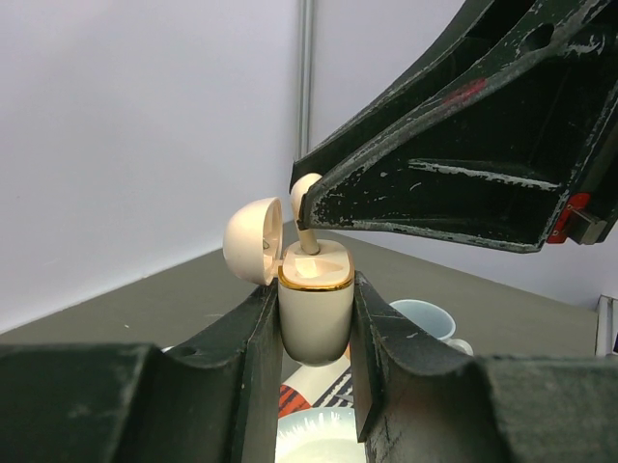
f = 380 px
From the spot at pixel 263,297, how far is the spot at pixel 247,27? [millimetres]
836 millimetres
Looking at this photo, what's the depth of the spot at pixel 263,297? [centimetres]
Close to 11.3 centimetres.
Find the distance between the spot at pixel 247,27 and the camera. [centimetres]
That's 80.1 centimetres.
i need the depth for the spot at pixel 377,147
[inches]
Depth: 4.4 inches.
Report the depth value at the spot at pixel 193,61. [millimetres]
Close to 719 millimetres.
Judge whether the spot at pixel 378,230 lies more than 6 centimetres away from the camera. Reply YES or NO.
YES
